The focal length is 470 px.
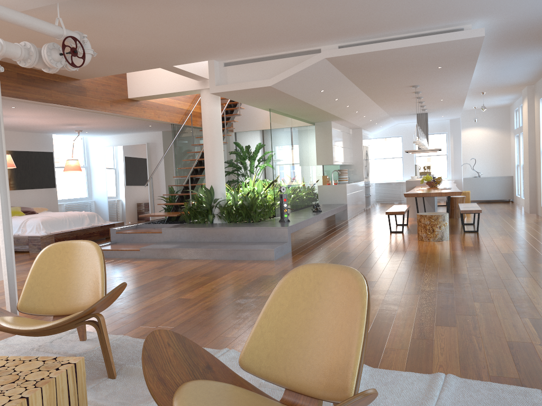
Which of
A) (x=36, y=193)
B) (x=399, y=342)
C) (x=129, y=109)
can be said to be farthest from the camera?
(x=36, y=193)

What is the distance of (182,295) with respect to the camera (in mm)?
4533

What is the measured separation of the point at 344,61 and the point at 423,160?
9.83m

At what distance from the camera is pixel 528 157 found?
32.6ft

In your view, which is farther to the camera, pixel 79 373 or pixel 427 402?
pixel 427 402

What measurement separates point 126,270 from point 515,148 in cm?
1104

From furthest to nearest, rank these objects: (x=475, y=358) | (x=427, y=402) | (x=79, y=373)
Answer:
(x=475, y=358) > (x=427, y=402) > (x=79, y=373)

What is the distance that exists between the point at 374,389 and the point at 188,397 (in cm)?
65

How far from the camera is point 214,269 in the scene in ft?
18.9

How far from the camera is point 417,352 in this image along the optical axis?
112 inches

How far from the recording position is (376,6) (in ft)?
15.0

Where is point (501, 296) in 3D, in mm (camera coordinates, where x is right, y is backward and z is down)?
(1943, -3956, 787)

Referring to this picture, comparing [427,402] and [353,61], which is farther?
[353,61]

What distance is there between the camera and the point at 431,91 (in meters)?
8.78

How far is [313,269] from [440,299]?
2.38 metres

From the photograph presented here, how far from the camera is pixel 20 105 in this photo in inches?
276

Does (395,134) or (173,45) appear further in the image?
(395,134)

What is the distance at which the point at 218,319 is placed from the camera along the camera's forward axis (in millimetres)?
3717

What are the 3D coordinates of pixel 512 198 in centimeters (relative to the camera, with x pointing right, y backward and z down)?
(680, -1324, -13)

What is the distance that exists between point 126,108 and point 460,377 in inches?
279

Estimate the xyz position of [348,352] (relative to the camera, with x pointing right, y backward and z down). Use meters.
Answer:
(0.28, -1.68, 0.54)

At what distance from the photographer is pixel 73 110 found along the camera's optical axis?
7.76m

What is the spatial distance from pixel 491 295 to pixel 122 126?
8.44 meters
